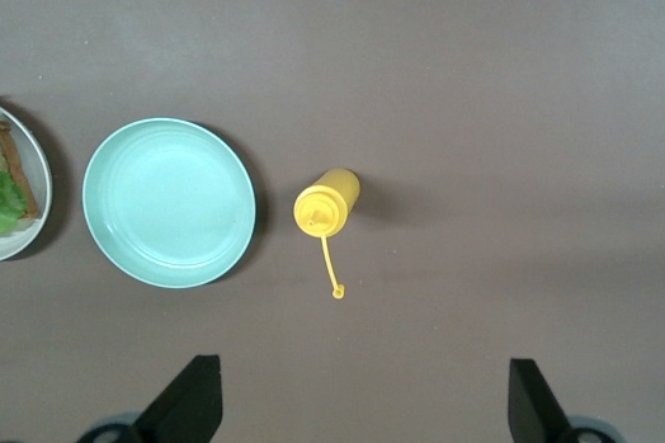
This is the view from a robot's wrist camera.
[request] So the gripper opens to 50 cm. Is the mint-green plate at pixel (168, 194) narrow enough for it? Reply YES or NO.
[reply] YES
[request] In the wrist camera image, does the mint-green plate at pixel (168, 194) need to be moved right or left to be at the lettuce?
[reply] left
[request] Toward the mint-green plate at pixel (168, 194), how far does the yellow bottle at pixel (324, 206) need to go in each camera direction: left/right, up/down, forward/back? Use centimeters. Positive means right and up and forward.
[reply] [-20.7, 0.8, 15.1]
